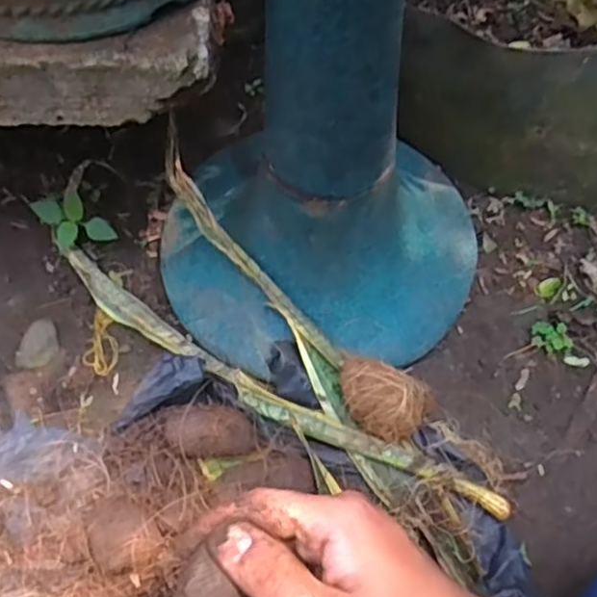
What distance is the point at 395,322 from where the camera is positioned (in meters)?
0.58

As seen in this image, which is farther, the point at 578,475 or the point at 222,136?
the point at 222,136

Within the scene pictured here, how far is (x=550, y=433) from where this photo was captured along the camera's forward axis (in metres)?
0.56

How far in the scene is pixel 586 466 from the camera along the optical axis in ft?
1.81

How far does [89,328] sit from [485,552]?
38.3 centimetres

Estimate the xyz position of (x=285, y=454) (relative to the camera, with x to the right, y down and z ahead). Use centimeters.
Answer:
(-1.0, 12.2, 53.2)

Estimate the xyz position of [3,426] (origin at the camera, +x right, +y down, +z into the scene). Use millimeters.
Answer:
(-247, 107, 570)

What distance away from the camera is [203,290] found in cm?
59.3

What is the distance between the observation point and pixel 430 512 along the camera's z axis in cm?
52.3

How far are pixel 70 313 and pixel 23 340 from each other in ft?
0.15

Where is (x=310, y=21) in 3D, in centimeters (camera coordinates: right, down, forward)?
(0.6, -14.4, 35.0)

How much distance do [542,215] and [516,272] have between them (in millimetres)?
66

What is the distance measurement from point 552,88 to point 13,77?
40.2cm

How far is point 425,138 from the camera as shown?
644 mm

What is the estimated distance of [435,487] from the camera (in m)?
0.53

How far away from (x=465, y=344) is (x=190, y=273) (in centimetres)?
25.2

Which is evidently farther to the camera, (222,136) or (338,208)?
(222,136)

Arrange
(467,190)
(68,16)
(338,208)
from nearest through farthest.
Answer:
(68,16) < (338,208) < (467,190)

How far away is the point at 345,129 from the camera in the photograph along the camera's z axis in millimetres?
414

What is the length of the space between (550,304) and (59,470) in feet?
1.47

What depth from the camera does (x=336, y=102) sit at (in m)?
0.39

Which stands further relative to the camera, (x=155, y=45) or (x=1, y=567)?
(x=1, y=567)

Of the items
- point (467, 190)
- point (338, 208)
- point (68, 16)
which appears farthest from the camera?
point (467, 190)
